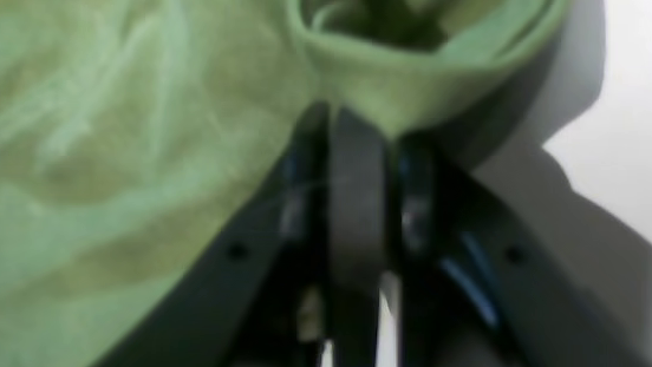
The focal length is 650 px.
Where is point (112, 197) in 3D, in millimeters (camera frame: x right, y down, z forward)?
(-53, 4, 166)

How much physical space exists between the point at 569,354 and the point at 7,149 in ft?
0.563

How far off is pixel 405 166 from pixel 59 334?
0.138 m

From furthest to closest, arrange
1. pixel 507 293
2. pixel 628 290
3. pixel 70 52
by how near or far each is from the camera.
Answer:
1. pixel 70 52
2. pixel 628 290
3. pixel 507 293

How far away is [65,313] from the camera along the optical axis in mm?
189

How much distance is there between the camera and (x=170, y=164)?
150mm

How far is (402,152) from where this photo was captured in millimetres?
100

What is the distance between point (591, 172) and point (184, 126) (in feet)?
0.280

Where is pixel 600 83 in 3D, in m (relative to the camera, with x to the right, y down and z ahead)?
(0.044, -0.016, 0.100)

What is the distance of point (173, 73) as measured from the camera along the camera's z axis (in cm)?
14.3

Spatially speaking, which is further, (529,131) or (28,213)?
(28,213)

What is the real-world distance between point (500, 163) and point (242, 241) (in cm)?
4.7

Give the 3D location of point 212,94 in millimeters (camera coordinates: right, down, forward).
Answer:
(-23, -18, 137)

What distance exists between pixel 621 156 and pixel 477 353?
1.71 inches

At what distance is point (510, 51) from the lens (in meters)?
0.099

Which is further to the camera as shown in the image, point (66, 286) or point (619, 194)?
point (66, 286)

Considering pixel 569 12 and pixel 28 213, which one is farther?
pixel 28 213

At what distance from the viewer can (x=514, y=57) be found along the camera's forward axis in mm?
98

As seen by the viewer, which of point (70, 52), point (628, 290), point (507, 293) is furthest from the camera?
point (70, 52)

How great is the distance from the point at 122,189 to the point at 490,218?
0.104 m

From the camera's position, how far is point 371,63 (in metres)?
0.099

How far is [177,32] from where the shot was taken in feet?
0.458

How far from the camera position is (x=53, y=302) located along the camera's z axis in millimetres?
191
